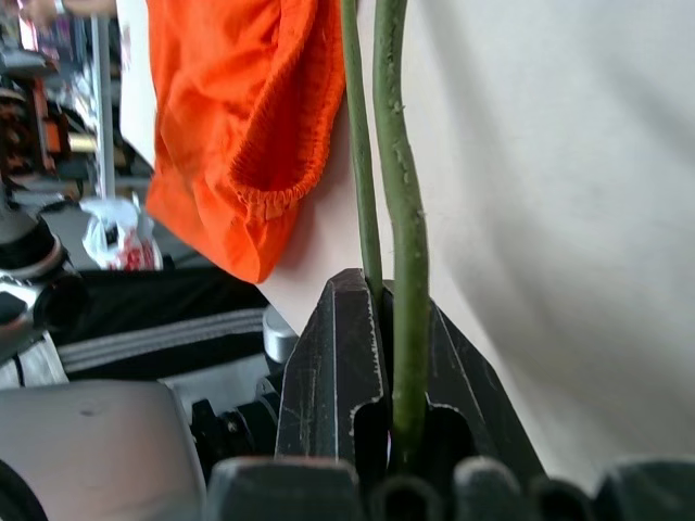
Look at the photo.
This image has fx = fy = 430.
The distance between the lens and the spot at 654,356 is 86mm.
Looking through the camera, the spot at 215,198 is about 242mm away.
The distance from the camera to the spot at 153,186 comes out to 366mm.
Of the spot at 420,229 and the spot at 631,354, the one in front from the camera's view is the spot at 420,229.
